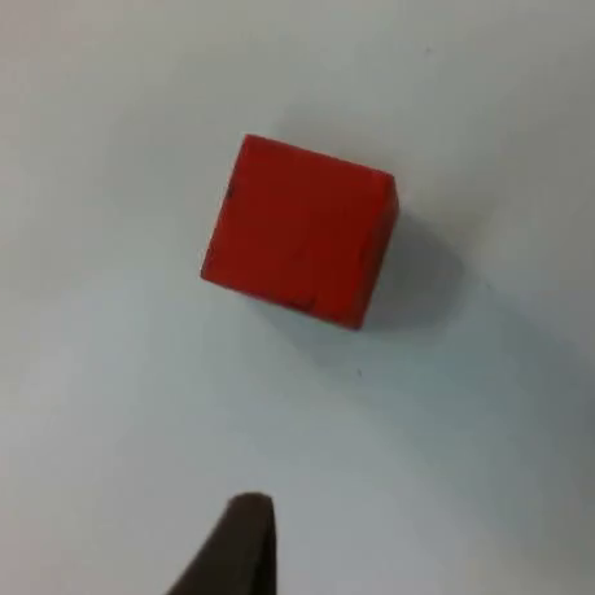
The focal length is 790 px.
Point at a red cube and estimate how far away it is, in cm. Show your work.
Position in the image: (305, 221)
Endpoints: (279, 304), (327, 155)
Apparent size = √((327 − 279)² + (304 − 155)²) = 157 px
Real size ≈ 4.6 cm
Distance from the camera = focal length × real size ÷ apparent size = 790 × 4.6 ÷ 157 = 23.1 cm
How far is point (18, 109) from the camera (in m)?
0.307
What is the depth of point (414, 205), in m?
0.282
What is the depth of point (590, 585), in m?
0.266
